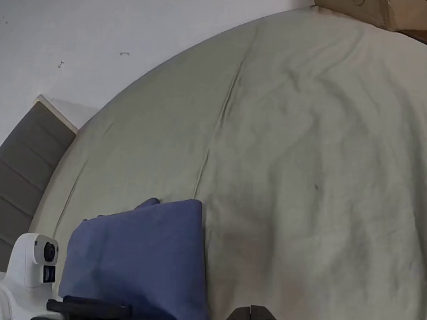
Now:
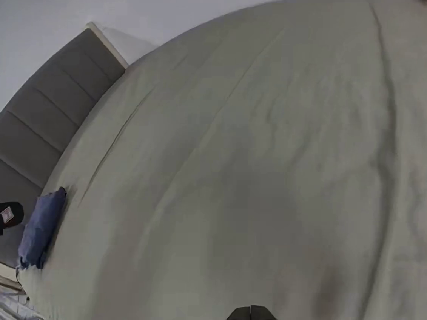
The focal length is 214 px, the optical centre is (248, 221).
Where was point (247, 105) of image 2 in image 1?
[137, 157]
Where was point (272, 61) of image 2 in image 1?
[158, 116]
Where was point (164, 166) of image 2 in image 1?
[93, 211]
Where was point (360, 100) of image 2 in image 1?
[198, 131]
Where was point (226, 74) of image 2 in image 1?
[132, 134]
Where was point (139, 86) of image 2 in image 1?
[83, 152]
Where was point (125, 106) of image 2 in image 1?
[74, 171]
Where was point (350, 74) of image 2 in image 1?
[200, 111]
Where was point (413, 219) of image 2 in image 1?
[211, 201]
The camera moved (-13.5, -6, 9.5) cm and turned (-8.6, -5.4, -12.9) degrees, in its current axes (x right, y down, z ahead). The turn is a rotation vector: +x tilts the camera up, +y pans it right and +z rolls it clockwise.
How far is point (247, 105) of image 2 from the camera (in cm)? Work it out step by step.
In image 1: (137, 157)
Lens distortion: too large to triangulate
Depth: about 25.3 cm
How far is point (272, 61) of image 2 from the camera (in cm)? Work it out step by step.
In image 1: (158, 116)
Lens distortion: too large to triangulate
Depth: about 28.8 cm
